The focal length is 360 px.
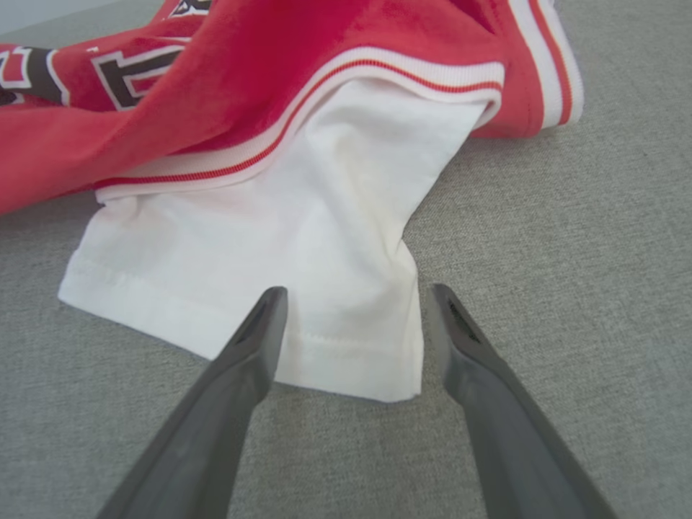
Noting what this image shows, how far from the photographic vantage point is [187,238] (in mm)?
144

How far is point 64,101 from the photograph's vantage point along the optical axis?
14.8 centimetres

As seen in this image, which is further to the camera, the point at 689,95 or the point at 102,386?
the point at 689,95

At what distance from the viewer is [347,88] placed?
11.6cm

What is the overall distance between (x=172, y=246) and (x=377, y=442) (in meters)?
0.11

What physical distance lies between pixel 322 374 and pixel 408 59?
108 mm

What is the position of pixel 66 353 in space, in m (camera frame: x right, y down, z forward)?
(-0.103, 0.035, 0.132)

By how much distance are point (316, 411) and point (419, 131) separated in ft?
0.32

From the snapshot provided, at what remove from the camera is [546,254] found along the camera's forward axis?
5.02 inches

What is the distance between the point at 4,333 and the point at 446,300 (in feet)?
0.55

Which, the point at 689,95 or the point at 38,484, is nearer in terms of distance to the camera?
the point at 38,484

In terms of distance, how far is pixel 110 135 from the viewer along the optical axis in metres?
0.12

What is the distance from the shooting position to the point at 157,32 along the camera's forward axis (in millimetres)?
162

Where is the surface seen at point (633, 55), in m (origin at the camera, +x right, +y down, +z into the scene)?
(0.151, -0.108, 0.179)

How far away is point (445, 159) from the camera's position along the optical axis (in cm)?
11.9

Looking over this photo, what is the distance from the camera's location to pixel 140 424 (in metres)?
0.12

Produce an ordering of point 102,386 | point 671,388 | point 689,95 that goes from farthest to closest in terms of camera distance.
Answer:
point 689,95 → point 102,386 → point 671,388

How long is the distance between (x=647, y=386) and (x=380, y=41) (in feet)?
0.47

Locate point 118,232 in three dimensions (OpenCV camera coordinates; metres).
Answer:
(-0.088, -0.010, 0.143)

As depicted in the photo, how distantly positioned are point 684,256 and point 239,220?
0.17 metres

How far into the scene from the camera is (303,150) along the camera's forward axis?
0.402 feet

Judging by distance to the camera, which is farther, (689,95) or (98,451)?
(689,95)

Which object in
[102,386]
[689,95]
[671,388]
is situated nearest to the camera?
[671,388]
